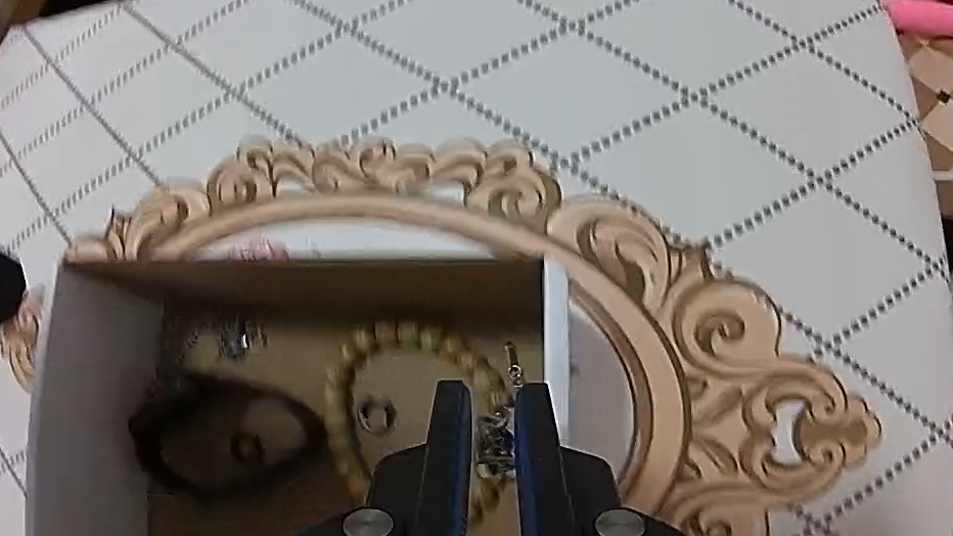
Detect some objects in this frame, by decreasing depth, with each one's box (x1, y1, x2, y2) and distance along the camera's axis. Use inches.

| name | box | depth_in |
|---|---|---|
| silver earring | [475, 343, 524, 479] | 8.6 |
| black bracelet | [128, 372, 326, 501] | 8.3 |

